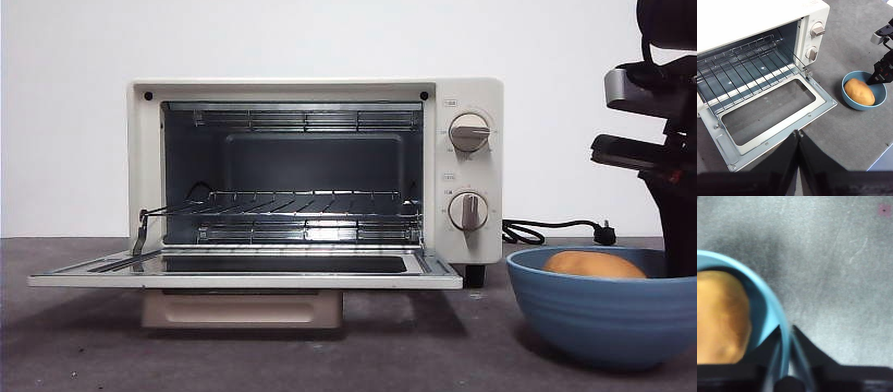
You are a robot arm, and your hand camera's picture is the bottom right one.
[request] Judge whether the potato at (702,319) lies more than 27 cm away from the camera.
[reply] no
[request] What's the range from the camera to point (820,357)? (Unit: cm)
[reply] Somewhere near 9 cm.
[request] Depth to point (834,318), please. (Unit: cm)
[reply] I'd say 16 cm.
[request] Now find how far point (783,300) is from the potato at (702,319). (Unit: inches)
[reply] Straight line: 3 in.
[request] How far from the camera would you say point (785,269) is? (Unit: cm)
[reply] Roughly 16 cm.
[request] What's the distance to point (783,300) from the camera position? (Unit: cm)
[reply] Depth: 17 cm.
